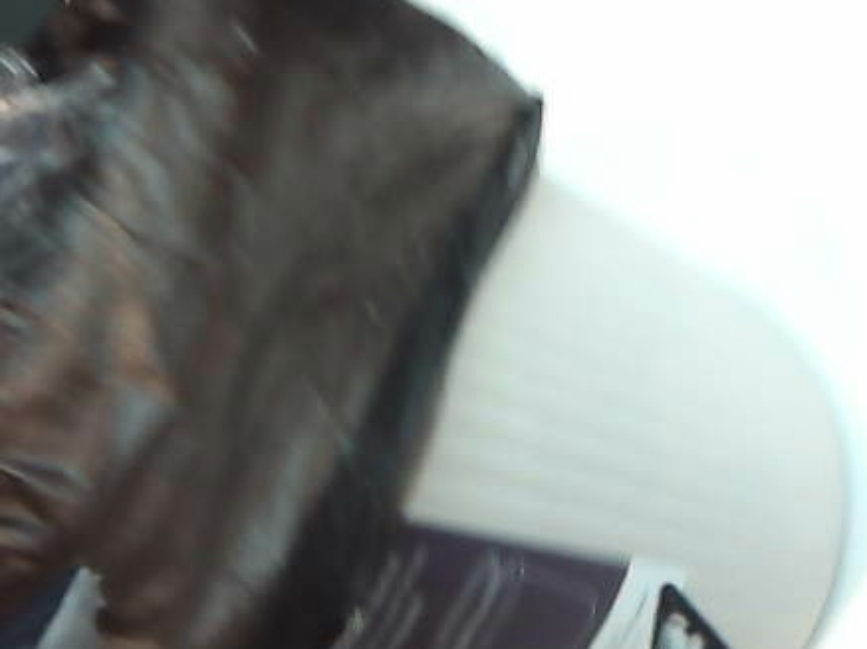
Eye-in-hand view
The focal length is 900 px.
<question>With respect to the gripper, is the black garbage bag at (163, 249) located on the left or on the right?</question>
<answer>left</answer>
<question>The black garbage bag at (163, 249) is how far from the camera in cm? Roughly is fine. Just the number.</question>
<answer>15</answer>
